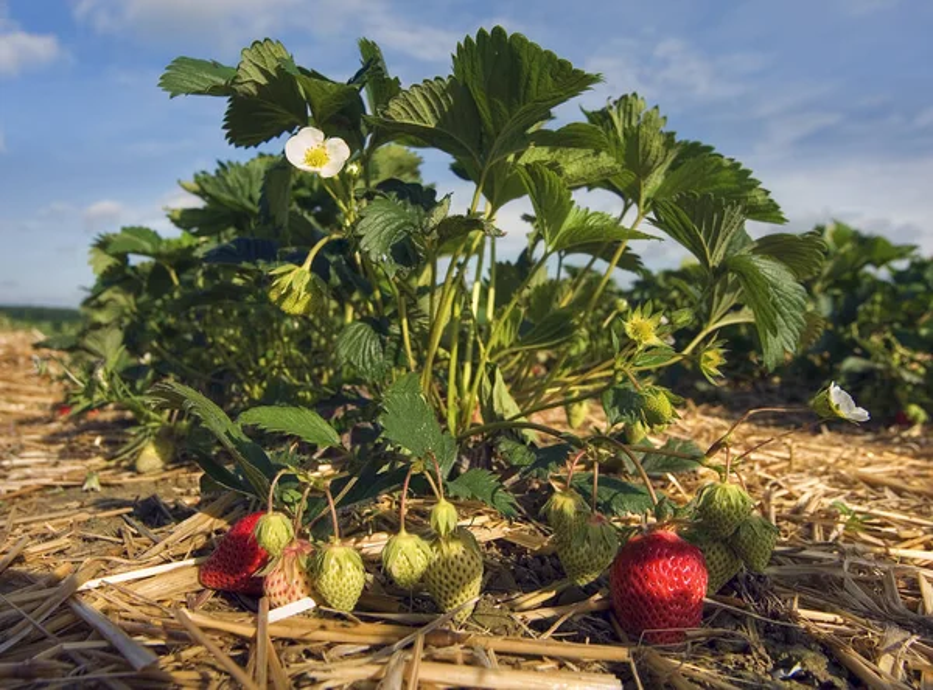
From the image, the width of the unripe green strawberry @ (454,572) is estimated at 2 cm.
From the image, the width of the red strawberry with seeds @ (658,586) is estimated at 3 cm.
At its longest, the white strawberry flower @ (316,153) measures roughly 3 cm.
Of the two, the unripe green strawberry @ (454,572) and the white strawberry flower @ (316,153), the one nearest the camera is the unripe green strawberry.
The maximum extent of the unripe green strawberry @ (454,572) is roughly 3 cm.
